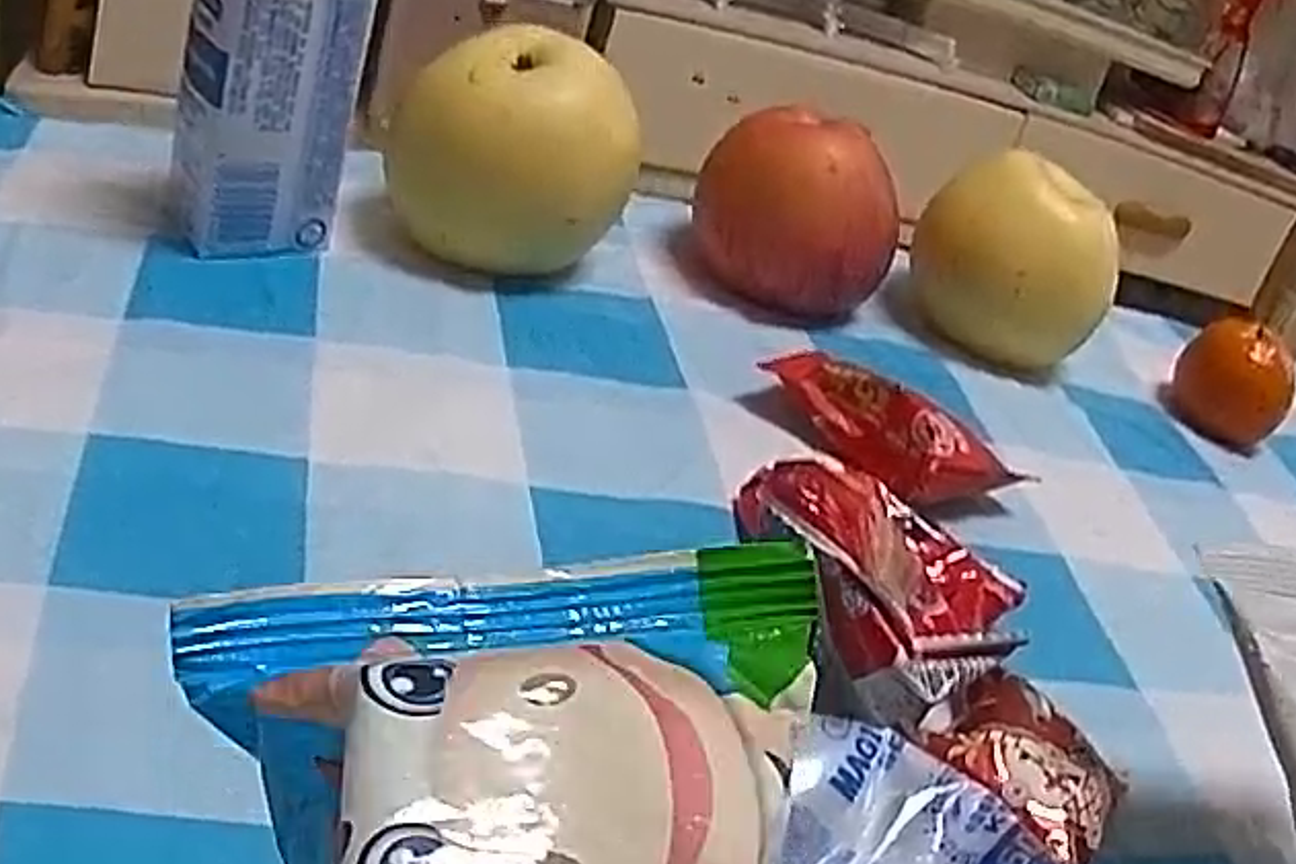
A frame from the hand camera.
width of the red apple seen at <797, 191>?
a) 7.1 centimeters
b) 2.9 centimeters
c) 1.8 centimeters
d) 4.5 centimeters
a
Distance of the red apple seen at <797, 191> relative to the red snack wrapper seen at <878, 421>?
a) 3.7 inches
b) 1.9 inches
a
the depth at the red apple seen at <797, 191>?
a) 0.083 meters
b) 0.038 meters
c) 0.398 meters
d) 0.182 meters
c
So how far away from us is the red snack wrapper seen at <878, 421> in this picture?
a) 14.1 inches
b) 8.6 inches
a
